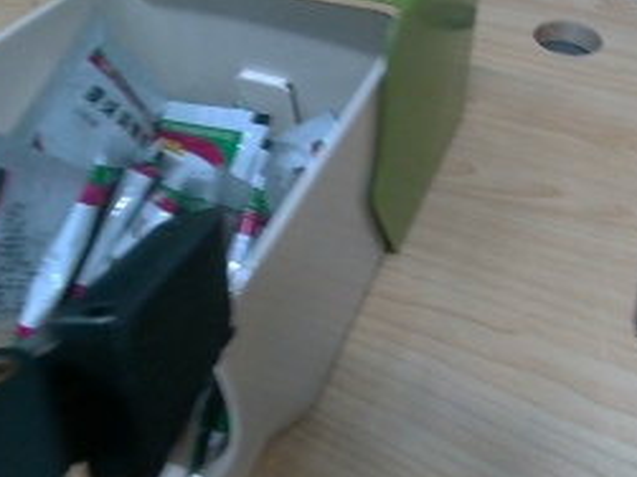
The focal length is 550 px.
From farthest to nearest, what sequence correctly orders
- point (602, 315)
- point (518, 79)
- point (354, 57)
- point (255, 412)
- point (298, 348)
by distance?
point (518, 79) > point (602, 315) > point (354, 57) > point (298, 348) > point (255, 412)

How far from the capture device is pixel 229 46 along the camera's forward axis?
0.235m

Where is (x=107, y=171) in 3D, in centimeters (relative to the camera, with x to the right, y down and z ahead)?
(-7.3, -2.4, 20.3)

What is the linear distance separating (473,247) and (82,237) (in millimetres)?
172

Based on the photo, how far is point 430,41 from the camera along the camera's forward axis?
212mm

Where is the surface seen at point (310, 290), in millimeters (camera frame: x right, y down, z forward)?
(-2, 16, 175)

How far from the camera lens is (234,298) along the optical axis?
4.18 inches

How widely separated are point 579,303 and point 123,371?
226 mm

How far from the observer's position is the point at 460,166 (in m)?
0.306

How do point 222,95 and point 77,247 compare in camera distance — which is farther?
point 222,95

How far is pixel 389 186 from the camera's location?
21.8cm

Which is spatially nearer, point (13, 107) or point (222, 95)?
point (13, 107)

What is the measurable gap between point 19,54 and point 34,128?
2.6 centimetres

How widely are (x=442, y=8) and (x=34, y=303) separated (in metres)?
0.184

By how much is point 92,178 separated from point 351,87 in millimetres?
103

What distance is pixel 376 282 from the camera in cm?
26.1

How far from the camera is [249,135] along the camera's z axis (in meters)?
0.234

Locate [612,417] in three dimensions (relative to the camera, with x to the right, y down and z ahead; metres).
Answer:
(0.117, 0.071, 0.209)

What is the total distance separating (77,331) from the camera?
0.067m

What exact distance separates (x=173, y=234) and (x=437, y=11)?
166 mm

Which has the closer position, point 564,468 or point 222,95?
point 564,468

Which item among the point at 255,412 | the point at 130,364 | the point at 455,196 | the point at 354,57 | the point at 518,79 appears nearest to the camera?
the point at 130,364

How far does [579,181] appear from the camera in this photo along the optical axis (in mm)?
291
